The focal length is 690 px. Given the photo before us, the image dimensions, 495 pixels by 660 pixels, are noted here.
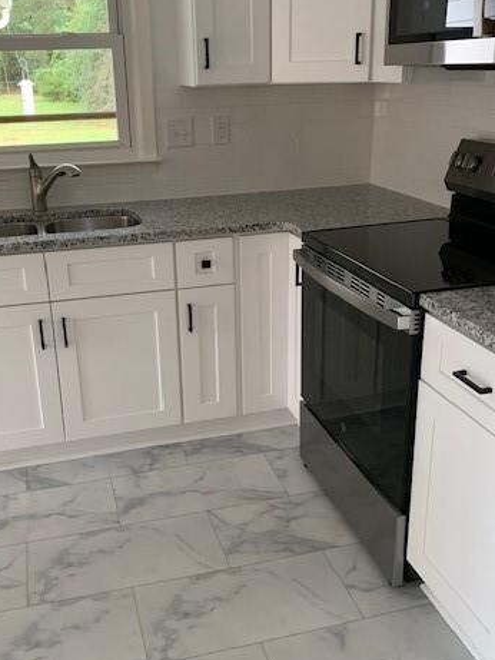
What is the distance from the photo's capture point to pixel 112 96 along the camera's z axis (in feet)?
9.45

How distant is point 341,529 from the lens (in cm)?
227

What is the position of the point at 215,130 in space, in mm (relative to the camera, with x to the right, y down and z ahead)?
(-142, -873, 3002)

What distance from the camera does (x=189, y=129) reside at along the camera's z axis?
2.97m

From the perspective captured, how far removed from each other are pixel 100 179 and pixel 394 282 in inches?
63.6

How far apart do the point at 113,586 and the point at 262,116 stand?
202 cm

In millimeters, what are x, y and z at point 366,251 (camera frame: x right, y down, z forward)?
(354, -234, 2059)

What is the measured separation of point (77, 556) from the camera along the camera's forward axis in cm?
215

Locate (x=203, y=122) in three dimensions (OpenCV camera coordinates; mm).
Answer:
(-191, -904, 2980)

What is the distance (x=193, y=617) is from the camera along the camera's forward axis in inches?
75.4

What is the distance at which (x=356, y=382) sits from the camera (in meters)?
2.05

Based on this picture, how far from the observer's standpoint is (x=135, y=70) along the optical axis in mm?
2830

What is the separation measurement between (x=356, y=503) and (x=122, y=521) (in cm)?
78

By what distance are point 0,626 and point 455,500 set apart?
4.11 feet

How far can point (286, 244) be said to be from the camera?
8.51 feet

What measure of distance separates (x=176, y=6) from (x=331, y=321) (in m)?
1.53

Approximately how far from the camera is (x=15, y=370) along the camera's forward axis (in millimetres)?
2463

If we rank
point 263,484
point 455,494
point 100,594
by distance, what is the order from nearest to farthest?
point 455,494
point 100,594
point 263,484

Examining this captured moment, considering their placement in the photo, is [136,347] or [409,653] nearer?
[409,653]

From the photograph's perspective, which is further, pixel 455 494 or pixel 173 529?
pixel 173 529

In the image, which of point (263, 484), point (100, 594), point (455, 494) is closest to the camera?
point (455, 494)

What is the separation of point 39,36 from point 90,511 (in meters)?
1.86
